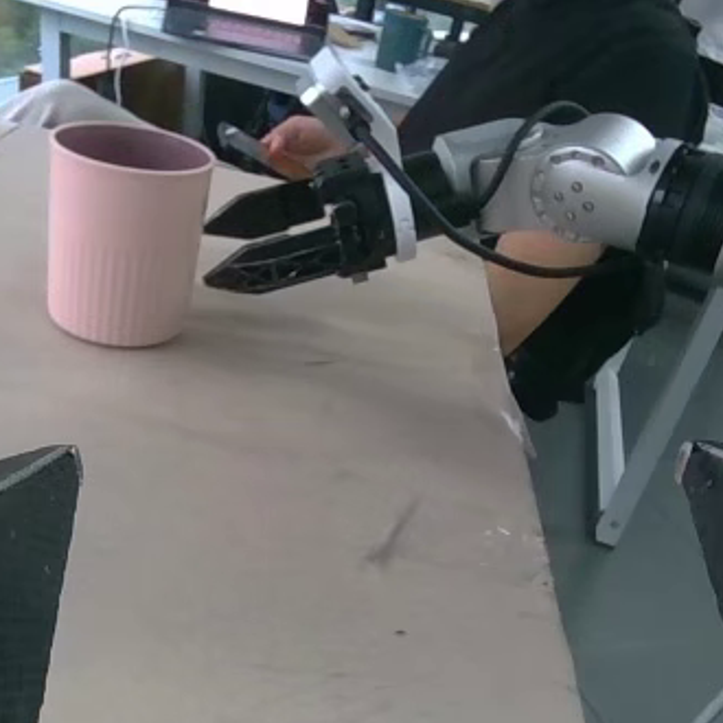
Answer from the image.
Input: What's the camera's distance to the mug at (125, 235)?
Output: The camera is 0.409 metres from the mug at (125, 235).
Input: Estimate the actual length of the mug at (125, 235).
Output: Approximately 0.119 metres.
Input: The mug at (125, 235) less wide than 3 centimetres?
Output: no
